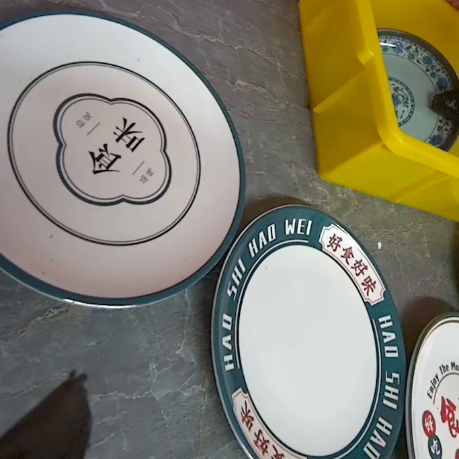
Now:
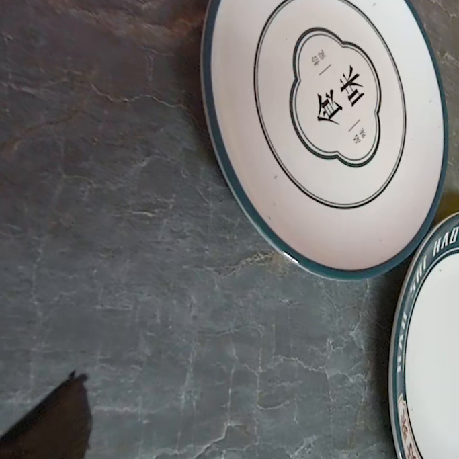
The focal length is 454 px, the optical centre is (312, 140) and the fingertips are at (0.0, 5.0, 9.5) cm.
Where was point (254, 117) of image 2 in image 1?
[16, 190]
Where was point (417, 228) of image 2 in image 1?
[222, 237]
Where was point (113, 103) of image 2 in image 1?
out of view
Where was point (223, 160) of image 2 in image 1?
out of view
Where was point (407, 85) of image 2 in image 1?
[192, 118]
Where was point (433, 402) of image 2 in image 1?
[283, 386]
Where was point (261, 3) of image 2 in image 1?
[3, 89]
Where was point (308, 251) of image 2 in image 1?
[98, 291]
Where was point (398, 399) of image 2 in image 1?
[235, 394]
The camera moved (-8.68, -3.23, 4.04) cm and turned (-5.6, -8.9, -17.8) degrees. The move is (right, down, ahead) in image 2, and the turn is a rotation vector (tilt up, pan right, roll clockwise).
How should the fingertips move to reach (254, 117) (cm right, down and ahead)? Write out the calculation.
Match in image 1: (16, 190)
Lens distortion: small
With the camera's turn undone = (16, 190) rotated by (5.6, 8.9, 17.8) degrees = (112, 69)
Parallax in x = 112 - 254 = -142 px
Pixels from centre = 112 - 312 = -200 px
Depth = (focal length * move right - pixels from centre * move ahead) / parallax = (454 * (-8.68) - (-200) * 4.04) / (-142) = (-3940.72 - (-808)) / (-142) = -3132.72 / (-142) = 22.1 cm
Right of the camera = (x - centre x) * depth / focal length = (254 - 312) * 22.1 / 454 = -2.8 cm
Down from the camera = (y - centre y) * depth / focal length = (117 - 140) * 22.1 / 454 = -1.1 cm
From the fingertips = (right, down, depth) - fingertips = (-2.8, -1.1, 22.1) - (0.0, 5.0, 9.5) = (-2.8, -6.1, 12.6) cm
Between the fingers? no
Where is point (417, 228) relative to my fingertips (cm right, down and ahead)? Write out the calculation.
Match in image 1: (222, 237)
Lens distortion: small
With the camera's turn undone = (222, 237) rotated by (5.6, 8.9, 17.8) degrees = (276, 170)
Parallax in x = 276 - 417 = -141 px
Pixels from centre = 276 - 312 = -36 px
Depth = (focal length * move right - pixels from centre * move ahead) / parallax = (454 * (-8.68) - (-36) * 4.04) / (-141) = (-3940.72 - (-145.44)) / (-141) = -3795.28 / (-141) = 26.9 cm
Right of the camera ≈ 6.3 cm
Down from the camera ≈ 4.9 cm
From the fingertips = (right, down, depth) - fingertips = (6.3, 4.9, 26.9) - (0.0, 5.0, 9.5) = (6.3, -0.1, 17.4) cm
Between the fingers? no
